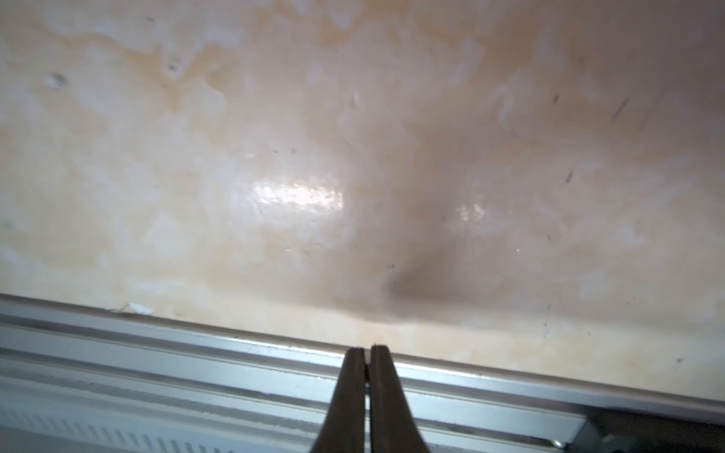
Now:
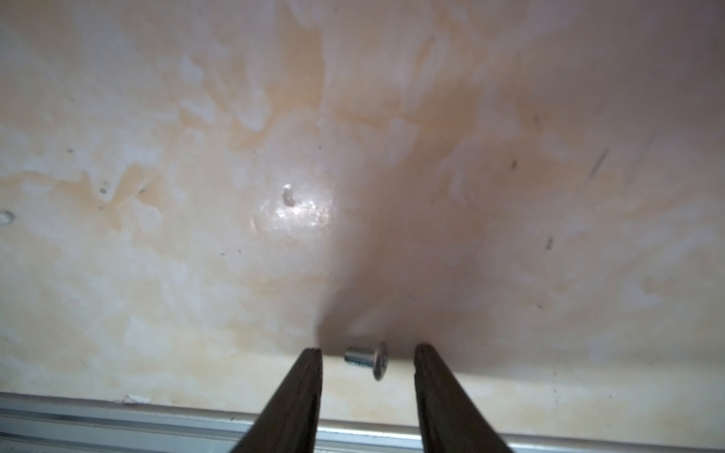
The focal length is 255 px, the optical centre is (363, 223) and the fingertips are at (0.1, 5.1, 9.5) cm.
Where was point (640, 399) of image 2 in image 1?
[613, 339]
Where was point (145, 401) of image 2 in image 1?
[146, 312]
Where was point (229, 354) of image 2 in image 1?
[252, 263]
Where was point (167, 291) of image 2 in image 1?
[207, 186]
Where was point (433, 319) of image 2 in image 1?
[457, 242]
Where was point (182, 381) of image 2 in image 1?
[194, 291]
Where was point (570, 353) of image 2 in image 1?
[565, 287]
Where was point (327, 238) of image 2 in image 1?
[380, 146]
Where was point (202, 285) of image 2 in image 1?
[246, 183]
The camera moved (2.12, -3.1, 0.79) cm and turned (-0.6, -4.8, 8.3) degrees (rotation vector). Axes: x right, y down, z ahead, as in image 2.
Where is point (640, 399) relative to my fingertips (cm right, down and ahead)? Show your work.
In image 1: (613, 339)
Lens distortion: small
Without the rotation = (613, 339) rotated by (0.6, 4.8, -8.3) degrees = (673, 304)
Parallax in y = 304 - 399 = -95 px
Pixels from centre = 304 - 223 = 81 px
Depth = (focal length × move down - pixels from centre × move ahead) / parallax = (255 × (-3.1) - 81 × 0.79) / (-95) = (-790.5 - 63.99) / (-95) = -854.49 / (-95) = 9.0 cm
Right of the camera ≈ 9.8 cm
Down from the camera ≈ 5.9 cm
From the fingertips = (right, down, depth) - fingertips = (9.8, 5.9, 9.0) - (0.1, 5.1, 9.5) = (9.7, 0.8, -0.5) cm
Between the fingers? no
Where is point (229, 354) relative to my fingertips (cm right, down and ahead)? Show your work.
In image 1: (252, 263)
Lens distortion: small
Without the rotation = (252, 263) rotated by (0.6, 4.8, -8.3) degrees = (283, 273)
Parallax in y = 273 - 354 = -81 px
Pixels from centre = 273 - 223 = 50 px
Depth = (focal length × move down - pixels from centre × move ahead) / parallax = (255 × (-3.1) - 50 × 0.79) / (-81) = (-790.5 - 39.5) / (-81) = -830 / (-81) = 10.2 cm
Right of the camera ≈ -5.4 cm
Down from the camera ≈ 4.9 cm
From the fingertips = (right, down, depth) - fingertips = (-5.4, 4.9, 10.2) - (0.1, 5.1, 9.5) = (-5.5, -0.2, 0.7) cm
Between the fingers? no
